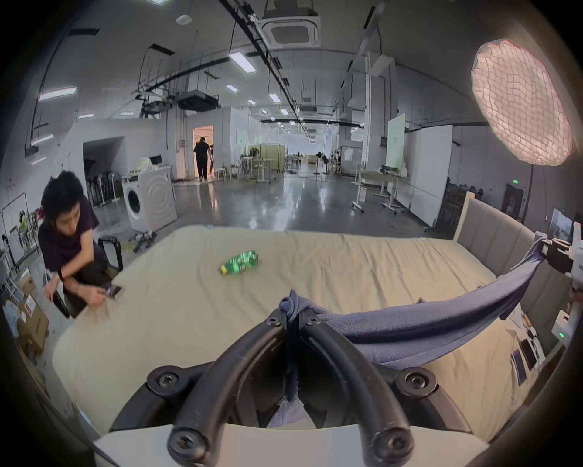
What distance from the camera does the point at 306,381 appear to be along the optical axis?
0.247 ft

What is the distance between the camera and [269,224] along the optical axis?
2351 millimetres

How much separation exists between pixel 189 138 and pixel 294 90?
4.926 metres

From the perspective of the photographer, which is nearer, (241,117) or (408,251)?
(408,251)

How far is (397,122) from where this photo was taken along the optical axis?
2.900 meters

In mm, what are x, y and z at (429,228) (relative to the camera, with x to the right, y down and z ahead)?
(2317, -96, 2320)

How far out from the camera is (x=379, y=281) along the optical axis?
1.963 ft

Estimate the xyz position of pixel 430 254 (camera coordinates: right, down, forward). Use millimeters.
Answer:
(775, 116, 763)

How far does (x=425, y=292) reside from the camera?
51.9cm

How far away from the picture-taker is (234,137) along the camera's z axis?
5.858 m

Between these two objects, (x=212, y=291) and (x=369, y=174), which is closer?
(x=212, y=291)

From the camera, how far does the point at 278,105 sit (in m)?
6.010

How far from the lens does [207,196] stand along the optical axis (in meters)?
3.795

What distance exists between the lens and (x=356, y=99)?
5.042 meters

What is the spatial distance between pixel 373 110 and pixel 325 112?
2461 millimetres

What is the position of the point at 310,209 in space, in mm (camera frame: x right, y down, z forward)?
(331, -442, 3003)

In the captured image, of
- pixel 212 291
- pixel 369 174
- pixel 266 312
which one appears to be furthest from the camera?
pixel 369 174

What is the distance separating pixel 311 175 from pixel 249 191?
124.14 inches

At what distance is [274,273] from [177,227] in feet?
6.937

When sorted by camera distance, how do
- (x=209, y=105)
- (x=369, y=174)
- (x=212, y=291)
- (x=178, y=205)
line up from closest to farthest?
(x=212, y=291) → (x=369, y=174) → (x=178, y=205) → (x=209, y=105)

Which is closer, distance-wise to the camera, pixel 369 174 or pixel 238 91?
pixel 369 174

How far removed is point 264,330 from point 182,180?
7.649m

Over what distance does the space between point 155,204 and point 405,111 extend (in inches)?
331.62
